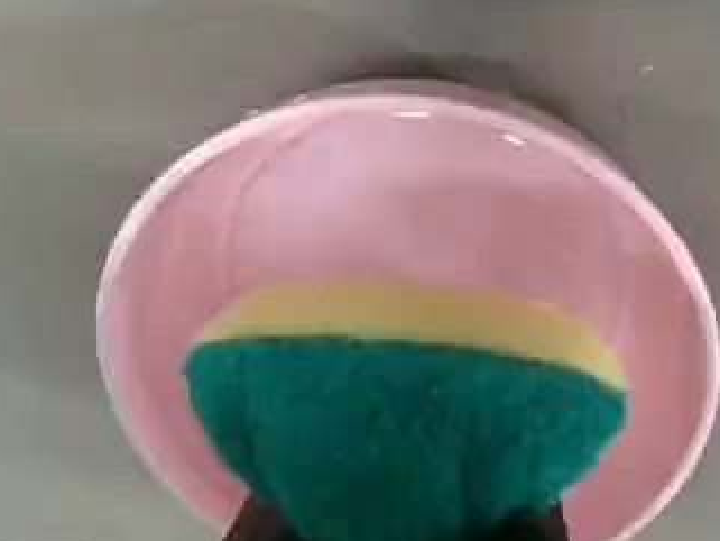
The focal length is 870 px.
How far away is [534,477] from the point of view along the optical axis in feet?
0.41

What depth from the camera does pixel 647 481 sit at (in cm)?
19.6

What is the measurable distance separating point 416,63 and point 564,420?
4.31 inches

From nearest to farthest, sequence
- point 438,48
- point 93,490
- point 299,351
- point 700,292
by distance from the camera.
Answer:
point 299,351
point 700,292
point 438,48
point 93,490

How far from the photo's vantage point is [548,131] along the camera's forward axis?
0.15 metres

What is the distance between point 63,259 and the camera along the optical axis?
254mm

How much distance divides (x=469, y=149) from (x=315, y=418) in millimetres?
98

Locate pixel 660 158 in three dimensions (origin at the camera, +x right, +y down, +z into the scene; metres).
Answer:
(0.075, -0.028, 0.208)

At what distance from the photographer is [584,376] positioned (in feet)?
0.41

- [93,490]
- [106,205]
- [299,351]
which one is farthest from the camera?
[93,490]

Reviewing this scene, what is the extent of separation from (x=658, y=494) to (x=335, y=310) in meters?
0.10

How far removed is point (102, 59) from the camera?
0.720ft

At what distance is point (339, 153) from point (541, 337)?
0.10 meters

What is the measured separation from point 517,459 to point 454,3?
0.376 ft

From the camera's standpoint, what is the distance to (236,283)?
0.23 m

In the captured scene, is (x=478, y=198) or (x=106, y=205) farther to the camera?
(x=106, y=205)

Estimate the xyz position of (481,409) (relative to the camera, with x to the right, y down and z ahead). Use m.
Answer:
(0.018, 0.020, 0.124)

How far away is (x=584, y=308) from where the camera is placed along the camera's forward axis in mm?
218

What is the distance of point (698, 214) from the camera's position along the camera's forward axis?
214mm

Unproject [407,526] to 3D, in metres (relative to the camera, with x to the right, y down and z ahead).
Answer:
(0.007, 0.036, 0.124)

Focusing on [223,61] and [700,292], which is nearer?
[700,292]

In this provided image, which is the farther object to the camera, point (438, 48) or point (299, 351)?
point (438, 48)
